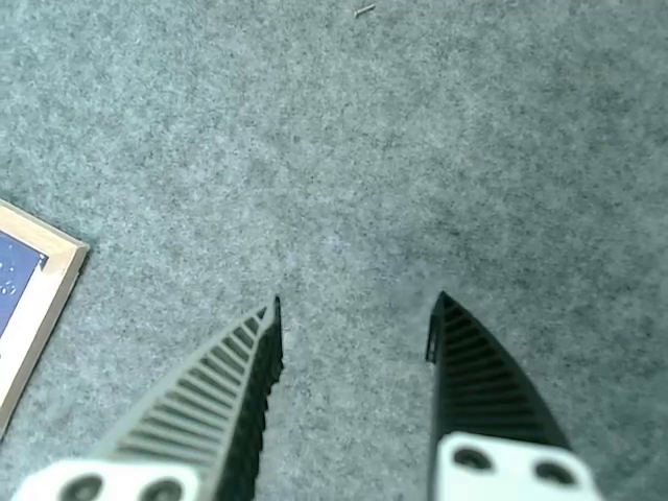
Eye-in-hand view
> If I'm looking through this camera, how far away is the spot at (395, 206)?
7.2 inches.
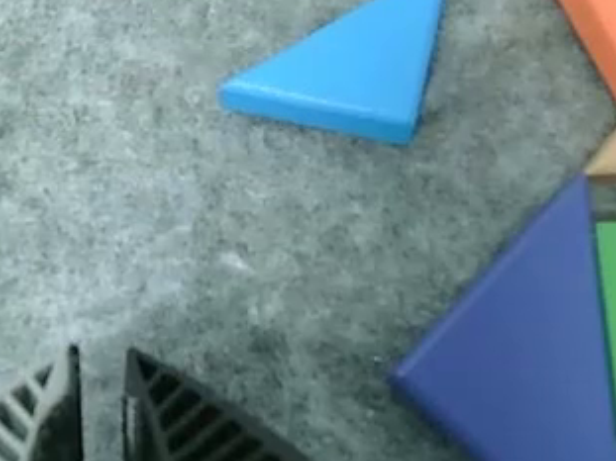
> If I'm looking through this camera, how far away is the spot at (82, 131)?
6.4 inches.
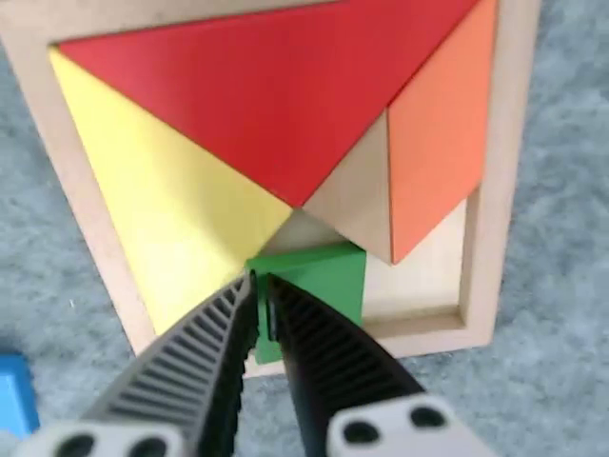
> If I'm looking through this camera, how far away is the spot at (144, 279)?
5.0 inches.
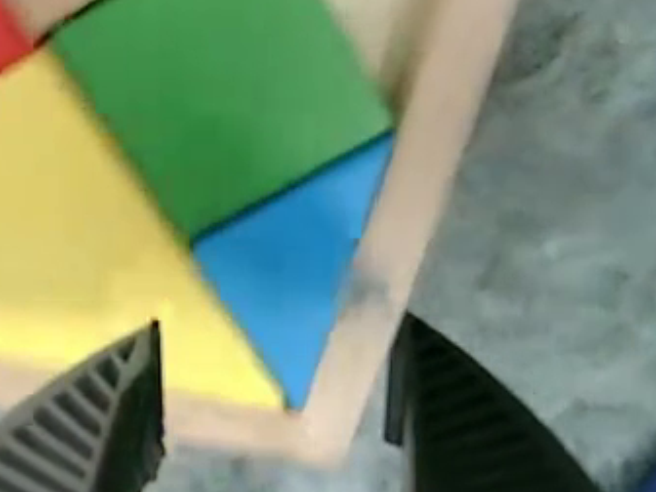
> If I'm looking through this camera, how far away is the spot at (647, 145)?
5.8 inches.
